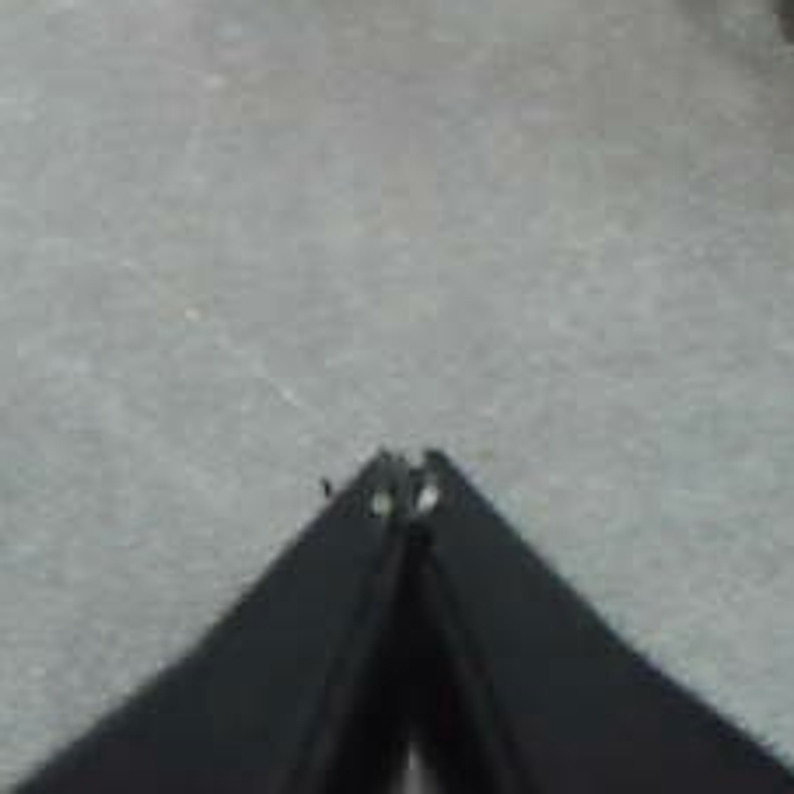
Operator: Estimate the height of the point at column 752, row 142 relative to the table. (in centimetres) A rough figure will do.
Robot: 0 centimeters
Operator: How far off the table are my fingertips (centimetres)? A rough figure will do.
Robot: 10 centimeters
